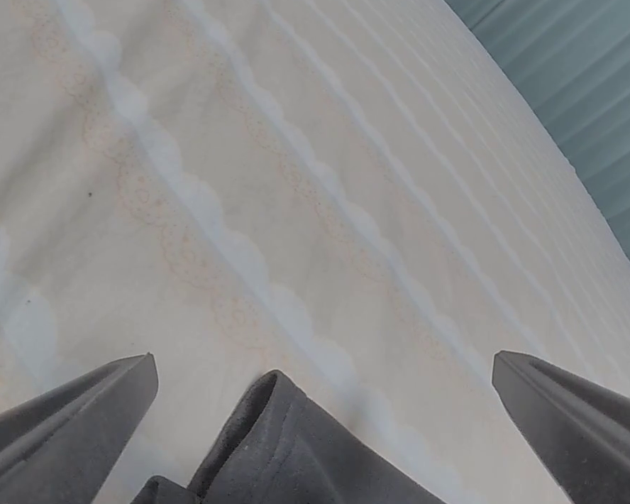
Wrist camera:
- viewer distance to the spot at pixel (147, 417): 4 inches.
- more distant: the spot at pixel (62, 218) or the spot at pixel (377, 29): The spot at pixel (377, 29).
- the spot at pixel (572, 20) camera distance: 40 inches.
- depth to the spot at pixel (114, 343): 4 inches.
- depth of the spot at pixel (57, 216): 4 inches.
- dist the spot at pixel (57, 216) to the spot at pixel (377, 29): 15 inches.
- distance from the spot at pixel (114, 343) to the spot at pixel (572, 20): 63 inches.
- camera depth of the spot at pixel (601, 346): 16 inches.
